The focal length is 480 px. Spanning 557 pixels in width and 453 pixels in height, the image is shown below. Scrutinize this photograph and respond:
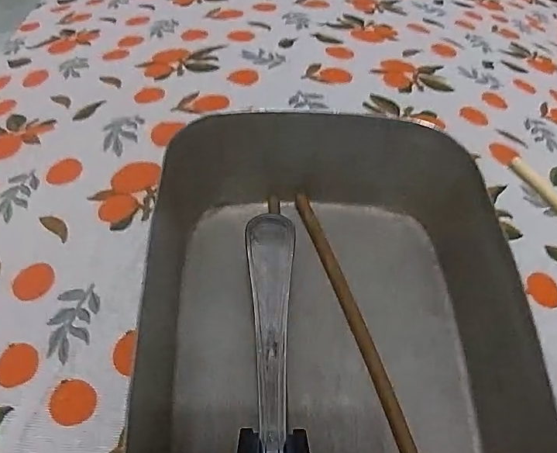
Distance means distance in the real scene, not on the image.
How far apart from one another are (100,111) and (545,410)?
0.286 metres

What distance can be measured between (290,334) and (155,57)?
24.6 cm

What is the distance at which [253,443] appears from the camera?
0.357 feet

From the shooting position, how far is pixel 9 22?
41.0cm

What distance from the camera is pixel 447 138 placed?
190 millimetres

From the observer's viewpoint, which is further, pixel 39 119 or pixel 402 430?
pixel 39 119

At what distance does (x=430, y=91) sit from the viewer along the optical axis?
31.7cm

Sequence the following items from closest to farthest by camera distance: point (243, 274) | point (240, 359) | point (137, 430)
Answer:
point (137, 430)
point (240, 359)
point (243, 274)

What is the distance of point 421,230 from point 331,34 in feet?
0.710

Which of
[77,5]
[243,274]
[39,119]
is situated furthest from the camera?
[77,5]

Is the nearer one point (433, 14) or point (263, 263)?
point (263, 263)

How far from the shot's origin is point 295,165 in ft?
0.698

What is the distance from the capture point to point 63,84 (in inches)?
12.21

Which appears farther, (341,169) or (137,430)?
(341,169)

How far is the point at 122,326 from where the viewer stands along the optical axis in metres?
0.185

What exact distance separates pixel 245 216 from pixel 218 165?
29mm

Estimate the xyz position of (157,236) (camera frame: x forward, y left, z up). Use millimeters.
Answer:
(157, 40, -3)

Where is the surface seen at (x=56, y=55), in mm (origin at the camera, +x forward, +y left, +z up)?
(344, 177, 148)

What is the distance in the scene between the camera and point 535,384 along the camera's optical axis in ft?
0.426

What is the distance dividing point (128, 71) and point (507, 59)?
314mm

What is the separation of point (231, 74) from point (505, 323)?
0.787 ft

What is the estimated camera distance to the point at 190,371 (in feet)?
0.560

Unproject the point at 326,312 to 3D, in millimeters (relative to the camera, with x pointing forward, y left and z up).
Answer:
(190, -20, -34)
